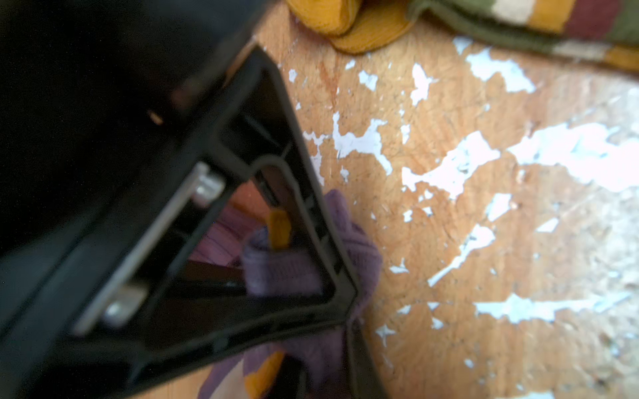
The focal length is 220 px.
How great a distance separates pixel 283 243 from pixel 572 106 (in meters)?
0.095

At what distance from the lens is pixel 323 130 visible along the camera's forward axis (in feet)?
0.364

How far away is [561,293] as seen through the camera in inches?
2.73

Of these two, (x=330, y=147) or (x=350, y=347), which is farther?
(x=330, y=147)

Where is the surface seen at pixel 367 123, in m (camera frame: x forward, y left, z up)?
(0.099, -0.019, 0.029)

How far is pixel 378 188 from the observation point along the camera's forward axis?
0.320 ft

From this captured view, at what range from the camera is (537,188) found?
0.071 meters

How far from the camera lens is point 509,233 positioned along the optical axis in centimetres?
7.5

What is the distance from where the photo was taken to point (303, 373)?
0.063 metres

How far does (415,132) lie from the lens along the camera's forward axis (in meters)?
0.089

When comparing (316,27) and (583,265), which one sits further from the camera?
(316,27)

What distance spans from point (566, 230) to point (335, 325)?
0.078 m

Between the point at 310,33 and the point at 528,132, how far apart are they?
10.2 cm

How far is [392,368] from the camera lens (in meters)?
0.097

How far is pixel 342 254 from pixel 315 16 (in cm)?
9.0

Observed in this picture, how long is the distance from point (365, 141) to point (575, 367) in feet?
0.319

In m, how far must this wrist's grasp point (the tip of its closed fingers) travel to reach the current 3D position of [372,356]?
0.030

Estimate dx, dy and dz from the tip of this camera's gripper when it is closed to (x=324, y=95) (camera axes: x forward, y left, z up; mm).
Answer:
(16, -1, 95)

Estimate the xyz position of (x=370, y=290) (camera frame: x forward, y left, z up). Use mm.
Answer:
(88, -18, -36)

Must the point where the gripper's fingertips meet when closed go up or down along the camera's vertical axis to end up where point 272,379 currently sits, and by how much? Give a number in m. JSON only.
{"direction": "down", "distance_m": 0.021}

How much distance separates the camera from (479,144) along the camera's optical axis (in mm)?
79

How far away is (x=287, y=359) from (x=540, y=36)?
0.385 ft

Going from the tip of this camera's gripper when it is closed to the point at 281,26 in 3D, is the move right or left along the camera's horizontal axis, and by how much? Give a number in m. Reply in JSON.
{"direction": "left", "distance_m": 0.023}

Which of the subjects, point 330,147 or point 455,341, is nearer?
point 455,341

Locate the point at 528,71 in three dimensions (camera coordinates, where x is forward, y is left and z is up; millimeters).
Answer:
(71, -65, 36)
